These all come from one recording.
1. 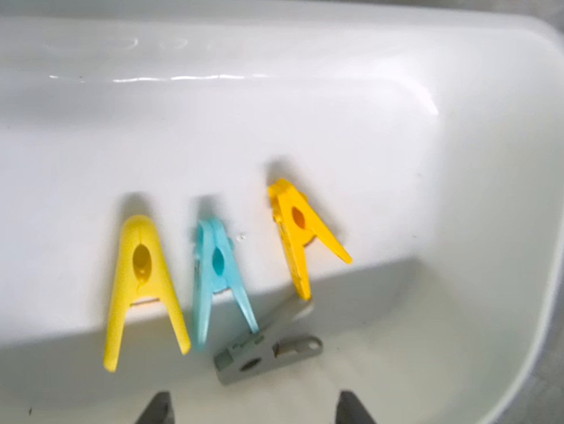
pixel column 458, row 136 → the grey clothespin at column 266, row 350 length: 14.1 cm
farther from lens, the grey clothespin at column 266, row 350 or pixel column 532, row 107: the grey clothespin at column 266, row 350
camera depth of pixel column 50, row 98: 12.8 cm
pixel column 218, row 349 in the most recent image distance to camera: 19.0 cm
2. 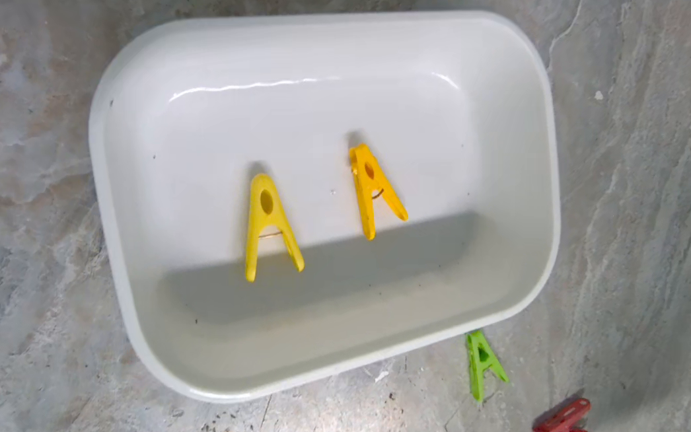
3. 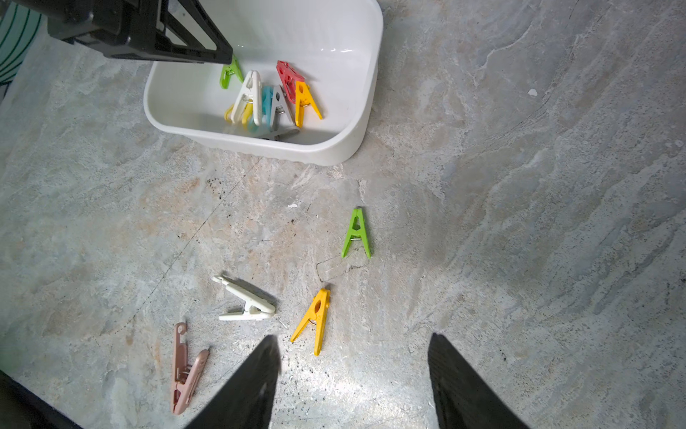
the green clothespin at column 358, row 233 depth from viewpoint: 24.2 cm
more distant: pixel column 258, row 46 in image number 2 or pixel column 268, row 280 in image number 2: pixel column 268, row 280 in image number 2
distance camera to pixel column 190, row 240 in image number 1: 16.8 cm
